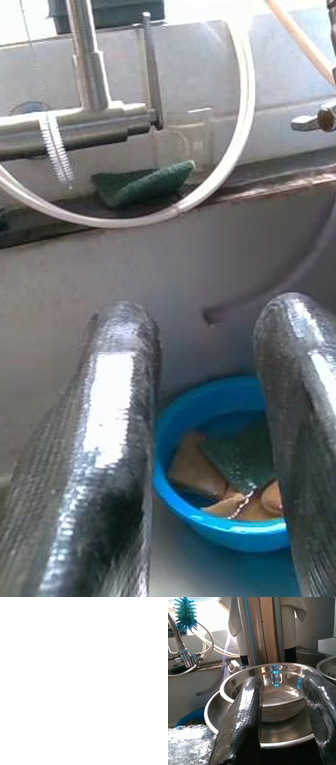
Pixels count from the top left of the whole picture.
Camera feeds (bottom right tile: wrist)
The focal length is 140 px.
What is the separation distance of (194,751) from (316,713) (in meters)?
0.14

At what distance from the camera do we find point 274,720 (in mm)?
162

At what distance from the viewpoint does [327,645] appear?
18.61 inches

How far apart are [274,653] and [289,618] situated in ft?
0.49

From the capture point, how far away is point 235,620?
1.373 ft

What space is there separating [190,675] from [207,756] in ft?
1.50

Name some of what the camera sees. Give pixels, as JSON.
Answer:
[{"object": "bowl", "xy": [266, 691]}]

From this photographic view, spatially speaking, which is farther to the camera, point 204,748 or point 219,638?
point 219,638

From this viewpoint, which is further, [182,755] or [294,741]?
[182,755]

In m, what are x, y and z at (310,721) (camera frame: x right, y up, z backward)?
(0.035, -0.024, -0.083)

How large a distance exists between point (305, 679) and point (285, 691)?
140mm

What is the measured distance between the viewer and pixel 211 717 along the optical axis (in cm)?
18.0

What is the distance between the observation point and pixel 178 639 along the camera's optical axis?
0.39m

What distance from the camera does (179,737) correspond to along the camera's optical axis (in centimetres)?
17.3

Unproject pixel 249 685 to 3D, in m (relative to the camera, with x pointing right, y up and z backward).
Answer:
(-0.001, -0.002, -0.080)

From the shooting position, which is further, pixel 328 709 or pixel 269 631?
pixel 269 631

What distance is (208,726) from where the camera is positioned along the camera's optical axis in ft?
0.52

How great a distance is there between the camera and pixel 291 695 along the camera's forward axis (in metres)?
0.21
